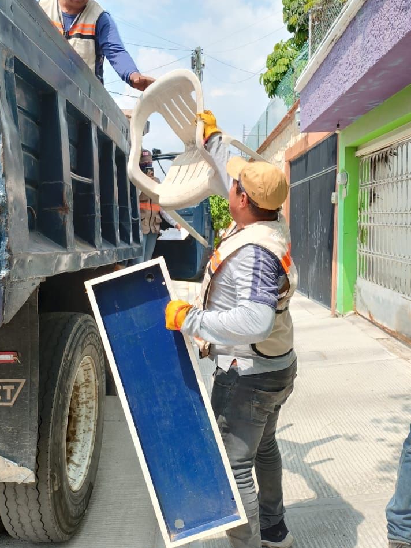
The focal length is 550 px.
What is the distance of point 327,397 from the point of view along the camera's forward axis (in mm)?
4804

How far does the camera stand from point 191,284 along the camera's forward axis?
5129 millimetres

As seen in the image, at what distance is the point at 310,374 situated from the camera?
551 centimetres

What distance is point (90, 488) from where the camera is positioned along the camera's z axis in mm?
3033

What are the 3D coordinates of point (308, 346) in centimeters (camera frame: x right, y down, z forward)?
(122, 86, 661)

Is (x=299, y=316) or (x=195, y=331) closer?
(x=195, y=331)

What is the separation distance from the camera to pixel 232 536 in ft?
7.51

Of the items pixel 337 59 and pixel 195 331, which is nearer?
pixel 195 331

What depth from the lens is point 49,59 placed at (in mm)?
2268

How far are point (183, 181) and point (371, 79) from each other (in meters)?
3.34

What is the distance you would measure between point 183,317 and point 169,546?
91cm

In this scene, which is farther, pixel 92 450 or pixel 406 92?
pixel 406 92

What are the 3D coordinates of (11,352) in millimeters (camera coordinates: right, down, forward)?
(-756, 305, 2117)

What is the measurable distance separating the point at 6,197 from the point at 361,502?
251cm

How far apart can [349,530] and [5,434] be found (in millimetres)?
1773

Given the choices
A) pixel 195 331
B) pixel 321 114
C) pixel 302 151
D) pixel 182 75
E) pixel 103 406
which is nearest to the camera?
pixel 195 331

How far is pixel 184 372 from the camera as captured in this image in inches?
87.0

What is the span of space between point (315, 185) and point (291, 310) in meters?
2.23

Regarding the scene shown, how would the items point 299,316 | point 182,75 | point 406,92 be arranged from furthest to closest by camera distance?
point 299,316, point 406,92, point 182,75

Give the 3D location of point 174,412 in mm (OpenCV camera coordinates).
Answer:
(-127, 551, 2219)

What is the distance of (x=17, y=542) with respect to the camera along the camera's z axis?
9.09 feet

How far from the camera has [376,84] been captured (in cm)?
563

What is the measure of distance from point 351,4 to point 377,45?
3.04 ft
